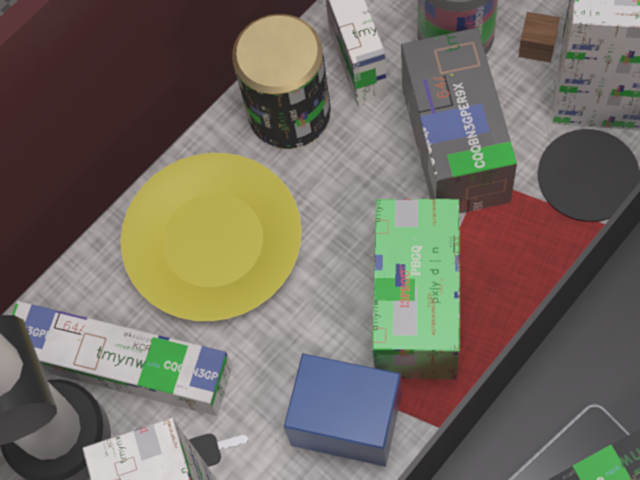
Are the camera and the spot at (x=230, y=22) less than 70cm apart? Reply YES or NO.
NO
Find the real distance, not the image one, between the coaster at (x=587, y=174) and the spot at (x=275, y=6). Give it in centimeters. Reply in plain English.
Measured point to point, the coaster at (x=587, y=174) and the spot at (x=275, y=6) are 41.0cm apart.
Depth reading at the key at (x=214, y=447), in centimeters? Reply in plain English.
From the lens, the key at (x=214, y=447) is about 103.0cm away.
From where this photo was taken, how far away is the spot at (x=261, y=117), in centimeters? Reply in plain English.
The depth at the spot at (x=261, y=117) is 108.0cm.
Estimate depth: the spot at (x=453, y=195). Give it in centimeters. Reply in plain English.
Judging by eye, the spot at (x=453, y=195) is 105.5cm from the camera.
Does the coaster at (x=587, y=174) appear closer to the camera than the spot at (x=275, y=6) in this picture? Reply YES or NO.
YES
